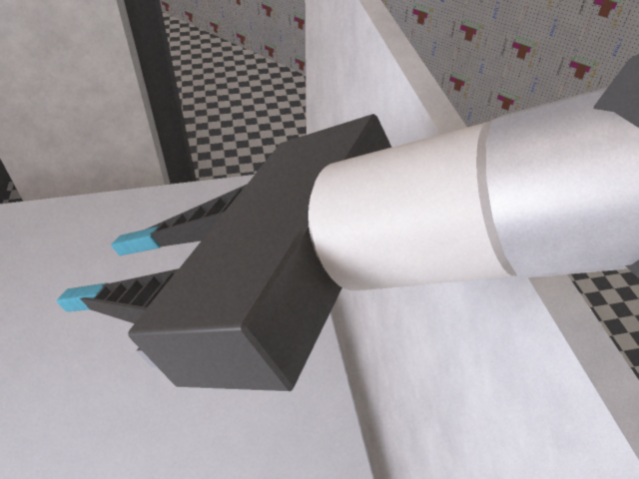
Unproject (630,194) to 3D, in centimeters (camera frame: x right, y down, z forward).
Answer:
(7.5, -1.1, 12.7)

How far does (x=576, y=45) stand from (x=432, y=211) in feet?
5.56

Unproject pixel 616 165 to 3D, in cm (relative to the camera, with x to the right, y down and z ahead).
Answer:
(7.2, -1.8, 12.8)

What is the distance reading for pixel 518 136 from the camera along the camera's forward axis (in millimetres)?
145

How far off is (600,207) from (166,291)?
14.6 cm

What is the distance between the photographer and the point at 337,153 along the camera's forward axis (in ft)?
0.73

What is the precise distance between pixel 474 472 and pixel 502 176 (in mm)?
285

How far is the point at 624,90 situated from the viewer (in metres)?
0.13

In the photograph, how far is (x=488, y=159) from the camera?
0.15 meters

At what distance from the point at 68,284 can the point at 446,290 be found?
61.1 centimetres

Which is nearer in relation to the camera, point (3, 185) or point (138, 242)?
point (138, 242)

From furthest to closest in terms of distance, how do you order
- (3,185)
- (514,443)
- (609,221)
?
(3,185) → (514,443) → (609,221)

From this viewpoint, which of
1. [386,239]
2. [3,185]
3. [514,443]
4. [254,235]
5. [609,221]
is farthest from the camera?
[3,185]

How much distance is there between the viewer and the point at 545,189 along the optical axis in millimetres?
138

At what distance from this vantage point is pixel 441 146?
162 millimetres

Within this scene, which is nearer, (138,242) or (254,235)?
(254,235)

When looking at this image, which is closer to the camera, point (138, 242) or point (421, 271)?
point (421, 271)

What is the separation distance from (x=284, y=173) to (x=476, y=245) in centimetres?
10.7

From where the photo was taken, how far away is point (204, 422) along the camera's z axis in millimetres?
630

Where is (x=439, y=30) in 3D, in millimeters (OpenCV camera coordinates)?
(419, -728, 1838)

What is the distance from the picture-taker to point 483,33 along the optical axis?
68.54 inches

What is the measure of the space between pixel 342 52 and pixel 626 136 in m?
0.48

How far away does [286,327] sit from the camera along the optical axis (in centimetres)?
16.9
